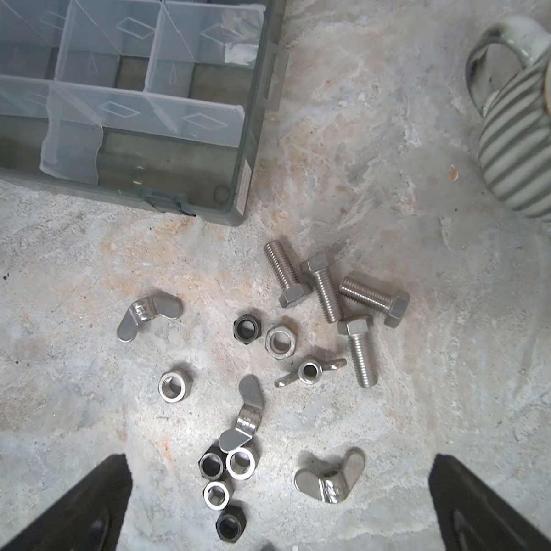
The grey-green organizer case at column 81, row 109 must be brought in line with the gripper. Does it move left or right in the image?
[A] left
[B] right
B
what vertical direction in the picture gets the gripper away from the grey-green organizer case at column 81, row 109, down or up?
[A] up
[B] down
B
